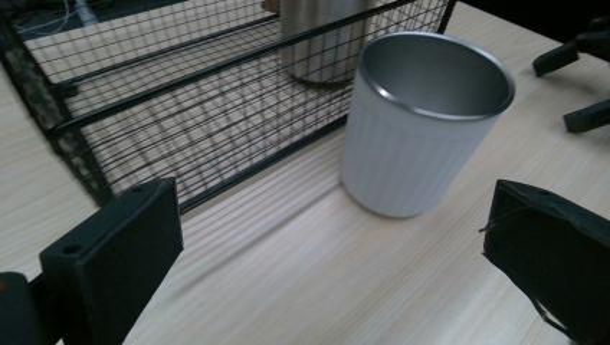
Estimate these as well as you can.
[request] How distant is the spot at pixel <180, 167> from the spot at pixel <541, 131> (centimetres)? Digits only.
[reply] 33.6
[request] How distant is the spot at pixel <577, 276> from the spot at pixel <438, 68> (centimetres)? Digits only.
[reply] 17.9
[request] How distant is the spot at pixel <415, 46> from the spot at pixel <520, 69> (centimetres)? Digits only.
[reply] 25.0
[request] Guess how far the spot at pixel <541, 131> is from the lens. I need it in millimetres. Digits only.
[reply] 301
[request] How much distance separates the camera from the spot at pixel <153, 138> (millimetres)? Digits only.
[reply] 271
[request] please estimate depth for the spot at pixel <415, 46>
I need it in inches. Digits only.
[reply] 8.2
